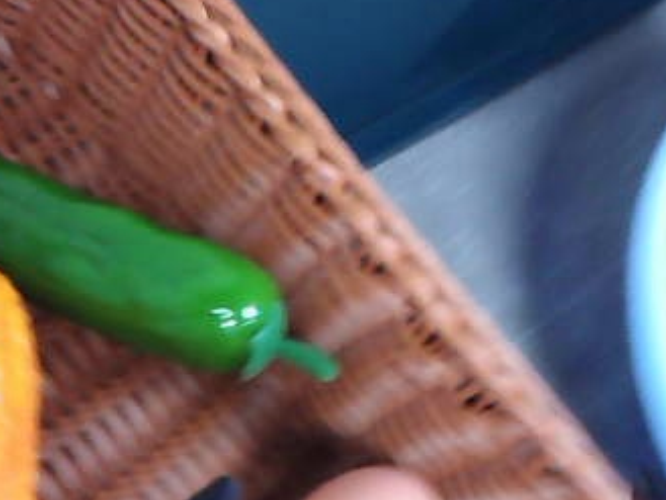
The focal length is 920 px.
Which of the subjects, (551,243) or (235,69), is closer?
(235,69)

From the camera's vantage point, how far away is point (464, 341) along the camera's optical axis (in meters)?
0.222

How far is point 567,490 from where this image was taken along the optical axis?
0.220m

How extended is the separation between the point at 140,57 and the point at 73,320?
0.070m

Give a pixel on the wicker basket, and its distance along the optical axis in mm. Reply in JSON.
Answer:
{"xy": [446, 361], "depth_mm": 225}

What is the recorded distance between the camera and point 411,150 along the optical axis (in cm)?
30.6

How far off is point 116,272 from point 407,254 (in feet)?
0.230

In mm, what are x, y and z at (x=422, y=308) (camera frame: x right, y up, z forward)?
(22, -14, 224)

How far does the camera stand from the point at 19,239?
231mm

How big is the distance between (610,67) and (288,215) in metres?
0.164

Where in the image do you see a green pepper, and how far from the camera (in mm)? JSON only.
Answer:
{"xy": [43, 243], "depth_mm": 231}

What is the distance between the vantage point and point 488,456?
22.9cm

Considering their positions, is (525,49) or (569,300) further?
(525,49)

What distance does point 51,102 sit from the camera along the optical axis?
27.4 centimetres

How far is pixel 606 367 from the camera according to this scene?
29.6 cm

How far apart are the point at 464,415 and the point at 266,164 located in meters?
0.081

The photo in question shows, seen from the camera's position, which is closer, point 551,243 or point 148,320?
point 148,320

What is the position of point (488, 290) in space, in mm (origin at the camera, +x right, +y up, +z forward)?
(51, -13, 296)

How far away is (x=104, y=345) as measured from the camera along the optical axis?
25.2 cm
